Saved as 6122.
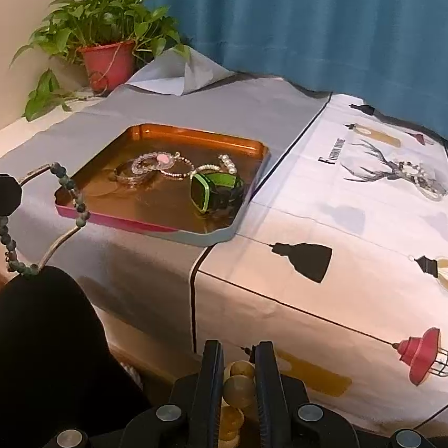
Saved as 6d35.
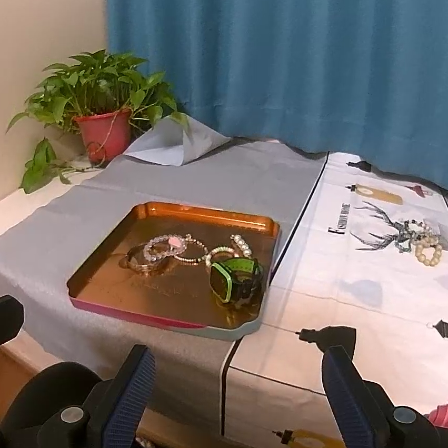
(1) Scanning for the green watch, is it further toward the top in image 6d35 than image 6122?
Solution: no
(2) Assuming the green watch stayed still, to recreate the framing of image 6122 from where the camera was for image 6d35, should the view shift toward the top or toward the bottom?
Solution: toward the bottom
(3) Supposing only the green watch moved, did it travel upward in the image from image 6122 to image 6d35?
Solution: no
